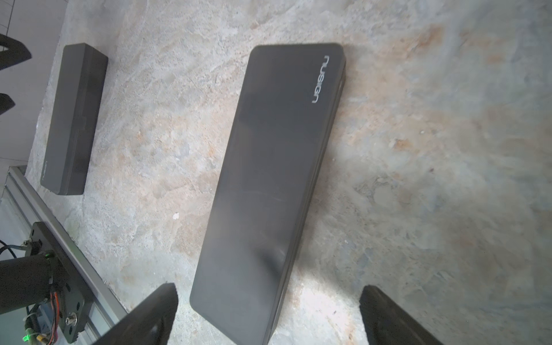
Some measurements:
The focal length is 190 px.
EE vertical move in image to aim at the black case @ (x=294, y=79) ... up
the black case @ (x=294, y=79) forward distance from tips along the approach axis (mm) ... 89
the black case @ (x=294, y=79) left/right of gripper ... right
